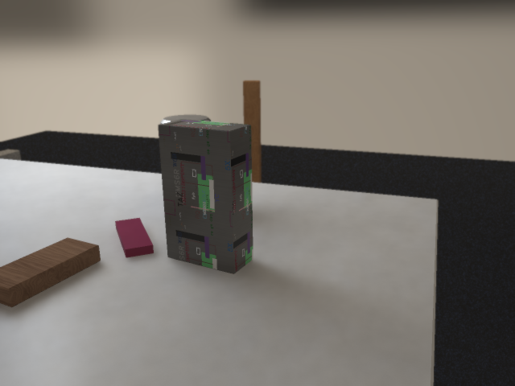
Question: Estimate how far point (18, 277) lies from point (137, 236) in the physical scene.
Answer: 139 millimetres

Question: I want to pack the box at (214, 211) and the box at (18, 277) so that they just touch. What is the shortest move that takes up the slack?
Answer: 70 millimetres

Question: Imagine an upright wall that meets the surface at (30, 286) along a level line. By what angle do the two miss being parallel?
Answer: 0°

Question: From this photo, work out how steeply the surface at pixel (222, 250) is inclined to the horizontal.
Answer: 90°

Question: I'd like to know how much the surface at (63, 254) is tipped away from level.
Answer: 0°

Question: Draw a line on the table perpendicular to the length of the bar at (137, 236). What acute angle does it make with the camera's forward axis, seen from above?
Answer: 68°

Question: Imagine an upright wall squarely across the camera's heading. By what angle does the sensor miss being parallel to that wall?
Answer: 18°

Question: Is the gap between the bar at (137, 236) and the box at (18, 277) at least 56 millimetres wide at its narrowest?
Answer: No

